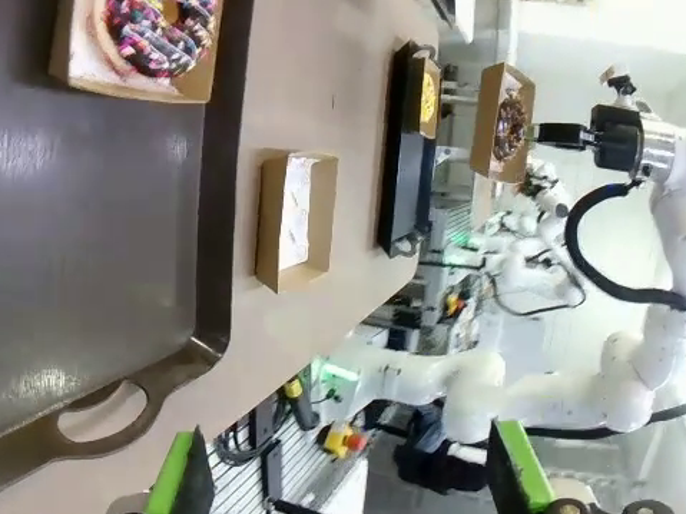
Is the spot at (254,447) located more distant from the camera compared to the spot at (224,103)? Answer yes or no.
Yes

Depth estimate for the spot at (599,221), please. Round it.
410 cm

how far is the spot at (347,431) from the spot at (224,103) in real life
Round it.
99 cm

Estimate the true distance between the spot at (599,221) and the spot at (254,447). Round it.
405 cm

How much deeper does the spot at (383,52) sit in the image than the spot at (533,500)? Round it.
69 cm

